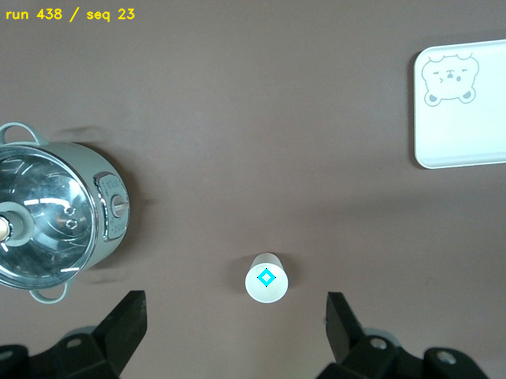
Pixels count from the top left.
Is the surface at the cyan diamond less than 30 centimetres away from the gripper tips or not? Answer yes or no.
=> no
